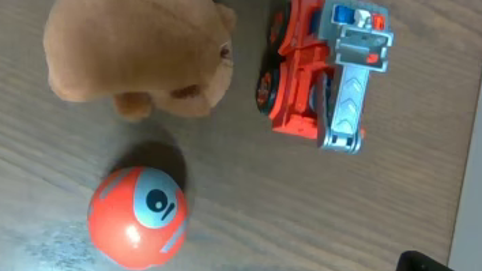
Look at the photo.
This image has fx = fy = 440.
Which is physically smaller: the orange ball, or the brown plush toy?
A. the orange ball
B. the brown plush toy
A. the orange ball
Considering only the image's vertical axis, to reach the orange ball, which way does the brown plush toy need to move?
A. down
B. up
A. down
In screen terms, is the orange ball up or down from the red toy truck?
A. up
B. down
B. down
